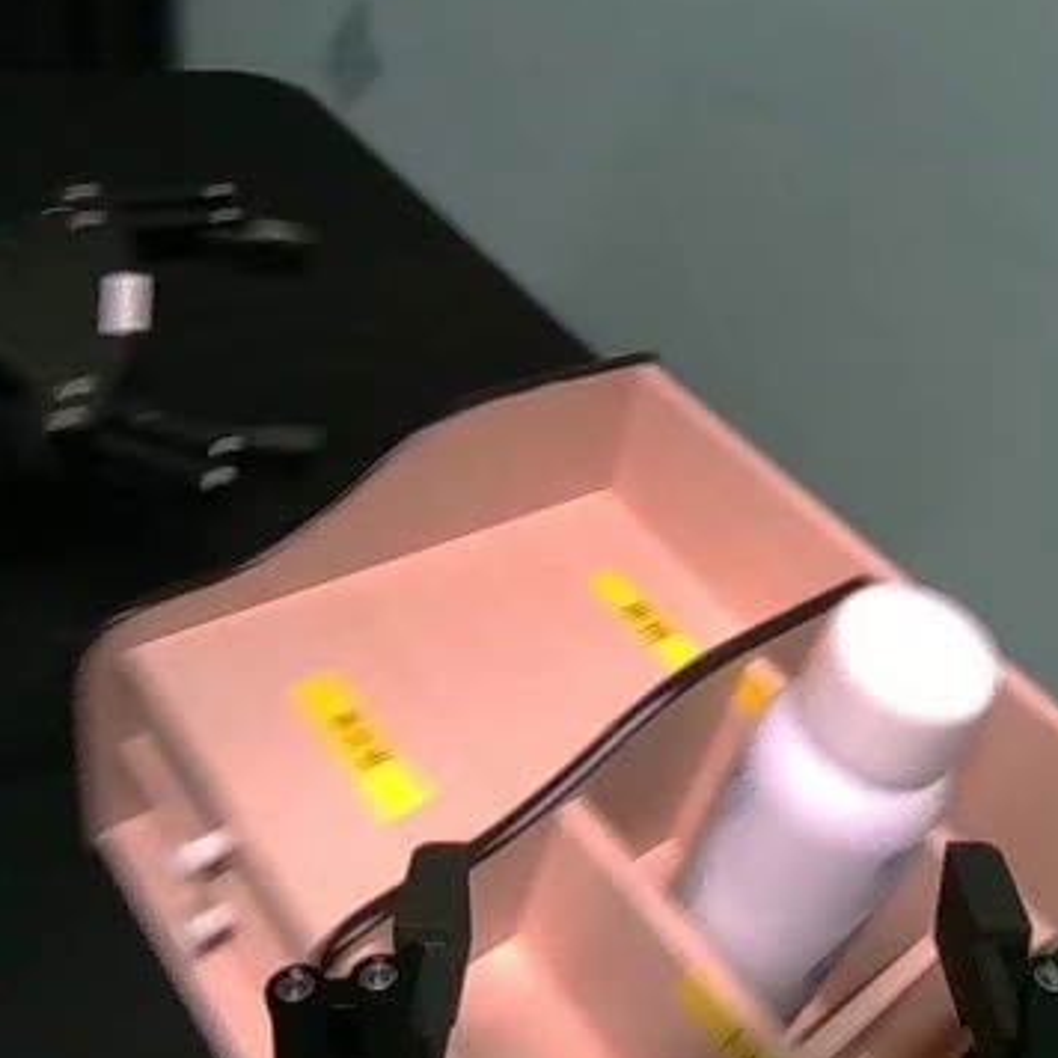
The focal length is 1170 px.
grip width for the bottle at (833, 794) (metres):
0.040
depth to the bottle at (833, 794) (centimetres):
23.4
